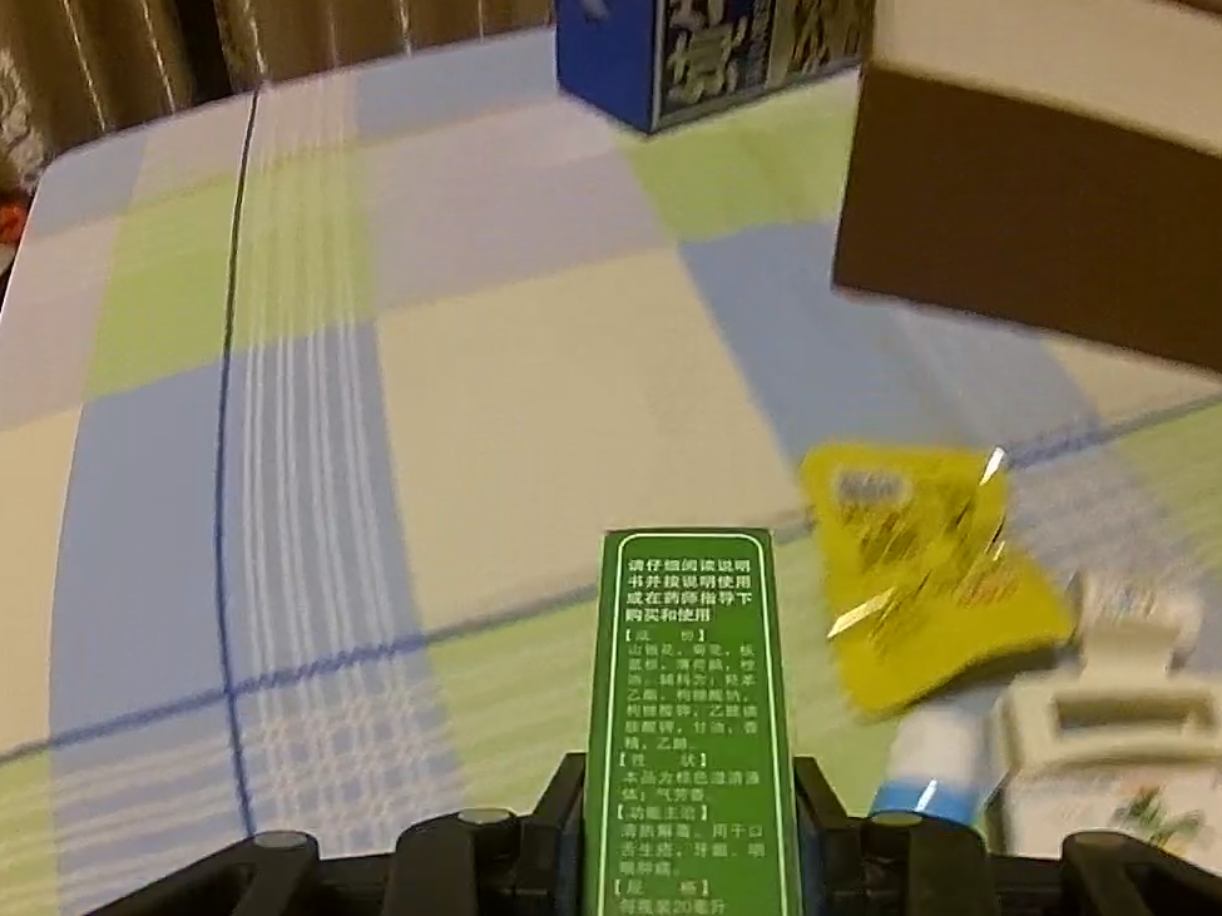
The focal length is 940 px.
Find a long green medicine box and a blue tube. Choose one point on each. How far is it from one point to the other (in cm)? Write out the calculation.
Long green medicine box: at (697, 708), depth ~ 13.4 cm
Blue tube: at (919, 771), depth ~ 25.8 cm
Offset across the image ~ 7.5 cm
Depth offset = 25.8 - 13.4 = 12.4 cm
Distance = sqrt(offset across the image**2 + depth offset**2) = sqrt(7.5**2 + 12.4**2) = 14.5 cm
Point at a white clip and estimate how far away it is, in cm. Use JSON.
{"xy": [1118, 719], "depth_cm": 27.3}
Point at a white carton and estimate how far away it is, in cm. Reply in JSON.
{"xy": [1221, 822], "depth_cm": 23.3}
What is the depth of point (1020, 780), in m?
0.256
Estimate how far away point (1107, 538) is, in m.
0.345
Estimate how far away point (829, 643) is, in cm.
31.3
